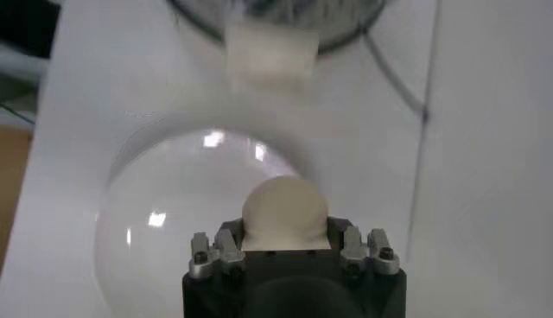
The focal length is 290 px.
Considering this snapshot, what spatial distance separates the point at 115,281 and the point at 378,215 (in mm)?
412

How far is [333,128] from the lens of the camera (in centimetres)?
47.3

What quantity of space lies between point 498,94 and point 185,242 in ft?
1.978

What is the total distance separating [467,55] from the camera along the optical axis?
51.3 centimetres

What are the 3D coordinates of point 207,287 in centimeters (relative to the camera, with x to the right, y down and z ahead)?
(-3.4, 5.9, 13.7)

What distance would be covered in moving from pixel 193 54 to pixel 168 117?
0.348 ft

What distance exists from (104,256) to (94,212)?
0.216 feet

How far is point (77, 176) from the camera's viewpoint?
1.325 ft

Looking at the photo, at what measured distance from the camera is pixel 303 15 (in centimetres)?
31.9

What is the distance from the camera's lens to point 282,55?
10.09 inches

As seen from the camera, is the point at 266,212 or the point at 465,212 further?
the point at 465,212

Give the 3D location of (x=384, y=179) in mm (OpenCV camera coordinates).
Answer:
(181, 26, 483)

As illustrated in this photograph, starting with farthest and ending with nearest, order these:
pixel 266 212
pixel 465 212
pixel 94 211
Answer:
pixel 465 212, pixel 94 211, pixel 266 212

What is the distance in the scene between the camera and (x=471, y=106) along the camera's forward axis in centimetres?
51.0

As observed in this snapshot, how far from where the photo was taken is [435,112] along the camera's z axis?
501 mm

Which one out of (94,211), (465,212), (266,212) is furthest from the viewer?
(465,212)

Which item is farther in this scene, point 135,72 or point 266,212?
point 135,72

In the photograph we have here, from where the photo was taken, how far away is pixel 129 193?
39.7 cm

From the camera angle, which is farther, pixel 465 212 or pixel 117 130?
pixel 465 212

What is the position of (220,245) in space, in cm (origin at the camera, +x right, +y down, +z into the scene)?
(-3.4, 4.8, 16.7)

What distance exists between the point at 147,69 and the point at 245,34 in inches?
9.72

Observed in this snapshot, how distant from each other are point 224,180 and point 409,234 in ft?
1.066

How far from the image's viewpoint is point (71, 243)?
399 millimetres
